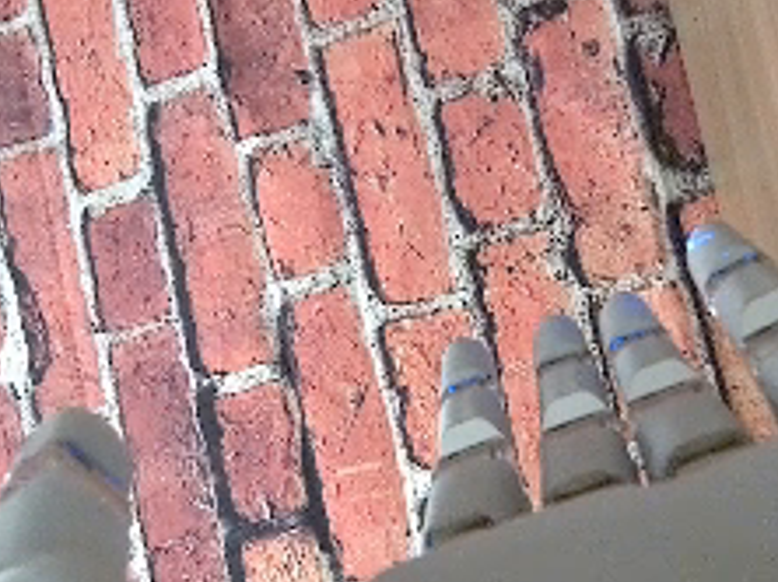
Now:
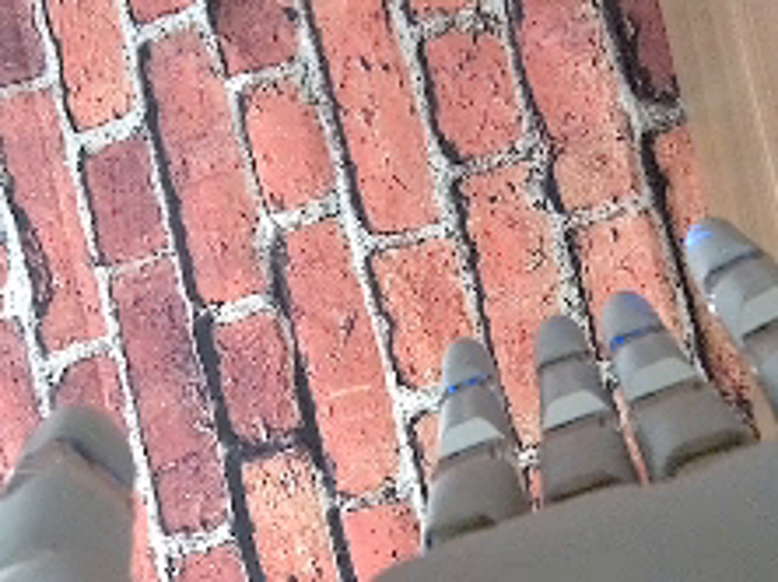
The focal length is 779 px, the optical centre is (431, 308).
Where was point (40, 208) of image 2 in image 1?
[40, 271]
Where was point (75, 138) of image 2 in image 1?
[79, 200]
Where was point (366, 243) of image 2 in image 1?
[378, 313]
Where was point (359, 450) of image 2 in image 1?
[367, 533]
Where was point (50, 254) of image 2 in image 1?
[49, 319]
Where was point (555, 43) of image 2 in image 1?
[576, 110]
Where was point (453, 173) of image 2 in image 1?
[470, 241]
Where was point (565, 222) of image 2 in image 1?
[588, 294]
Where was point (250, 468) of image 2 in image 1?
[252, 549]
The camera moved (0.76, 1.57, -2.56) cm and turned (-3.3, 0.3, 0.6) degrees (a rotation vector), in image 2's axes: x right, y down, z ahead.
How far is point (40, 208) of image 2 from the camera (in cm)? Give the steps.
In image 1: (40, 271)
Lens distortion: small, but non-square pixels can throw off triangulation
Estimated depth ≈ 60.1 cm
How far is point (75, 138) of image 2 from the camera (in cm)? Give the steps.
In image 1: (79, 200)
Lens distortion: small, but non-square pixels can throw off triangulation
Estimated depth ≈ 59.5 cm
